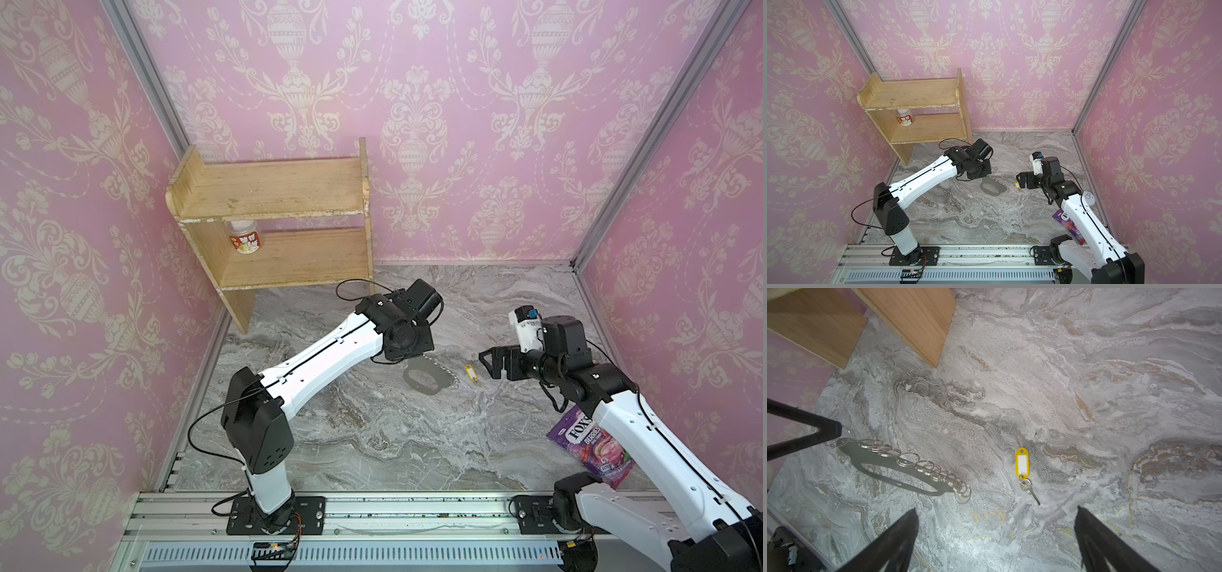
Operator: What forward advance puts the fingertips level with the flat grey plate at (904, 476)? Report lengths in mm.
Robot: Around 196 mm.
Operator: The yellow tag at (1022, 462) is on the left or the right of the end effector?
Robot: Right.
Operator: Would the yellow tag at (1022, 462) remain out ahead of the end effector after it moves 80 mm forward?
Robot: Yes.
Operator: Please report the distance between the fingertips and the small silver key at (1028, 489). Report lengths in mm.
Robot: Around 175 mm.
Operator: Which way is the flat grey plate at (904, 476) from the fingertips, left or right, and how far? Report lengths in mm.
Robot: 189 mm left.
